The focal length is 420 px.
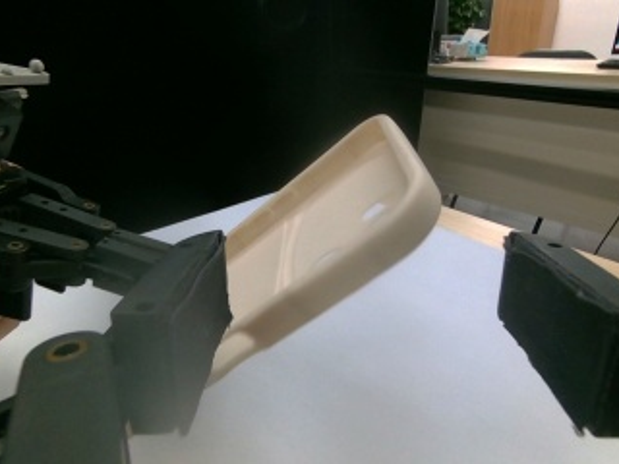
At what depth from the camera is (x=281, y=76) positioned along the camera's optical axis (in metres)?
1.52

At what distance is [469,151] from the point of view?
160.2cm

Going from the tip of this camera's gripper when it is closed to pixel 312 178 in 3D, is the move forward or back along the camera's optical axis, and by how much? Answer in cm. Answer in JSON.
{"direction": "forward", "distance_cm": 6.7}

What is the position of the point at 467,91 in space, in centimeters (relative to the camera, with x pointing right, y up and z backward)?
(44.4, 39.5, -116.1)

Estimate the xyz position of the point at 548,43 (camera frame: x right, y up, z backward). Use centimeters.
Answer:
(222.7, 175.9, -379.9)

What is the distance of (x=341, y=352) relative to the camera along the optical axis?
1.036 feet

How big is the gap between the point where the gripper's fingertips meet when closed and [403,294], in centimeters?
27.7

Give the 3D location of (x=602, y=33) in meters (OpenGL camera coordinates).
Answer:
(2.486, 1.683, -3.435)

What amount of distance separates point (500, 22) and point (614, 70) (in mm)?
3342

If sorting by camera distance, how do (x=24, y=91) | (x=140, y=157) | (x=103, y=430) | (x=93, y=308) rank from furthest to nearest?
(x=140, y=157)
(x=93, y=308)
(x=24, y=91)
(x=103, y=430)

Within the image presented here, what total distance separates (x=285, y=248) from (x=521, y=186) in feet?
5.06

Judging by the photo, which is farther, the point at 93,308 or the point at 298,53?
the point at 298,53

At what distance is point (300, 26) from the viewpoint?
1512mm

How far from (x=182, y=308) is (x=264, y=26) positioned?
60.36 inches

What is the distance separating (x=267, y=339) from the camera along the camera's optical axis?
115mm

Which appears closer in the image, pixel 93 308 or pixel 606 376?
pixel 606 376

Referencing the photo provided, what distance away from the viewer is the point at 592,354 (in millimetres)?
73

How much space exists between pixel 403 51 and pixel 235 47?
54.3 cm

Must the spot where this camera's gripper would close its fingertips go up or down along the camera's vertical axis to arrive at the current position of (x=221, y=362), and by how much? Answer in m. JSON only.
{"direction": "down", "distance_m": 0.030}

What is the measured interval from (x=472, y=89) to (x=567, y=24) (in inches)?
134.71

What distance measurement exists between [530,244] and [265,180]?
5.113 ft

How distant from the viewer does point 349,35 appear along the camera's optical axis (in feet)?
4.67

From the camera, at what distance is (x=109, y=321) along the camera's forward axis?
1.203 ft

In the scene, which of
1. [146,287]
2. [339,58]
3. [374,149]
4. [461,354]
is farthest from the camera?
[339,58]

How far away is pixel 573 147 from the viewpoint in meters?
1.31

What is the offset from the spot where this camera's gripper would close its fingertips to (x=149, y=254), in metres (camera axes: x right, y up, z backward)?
(-0.086, -0.004, -0.083)

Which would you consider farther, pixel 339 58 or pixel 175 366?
pixel 339 58
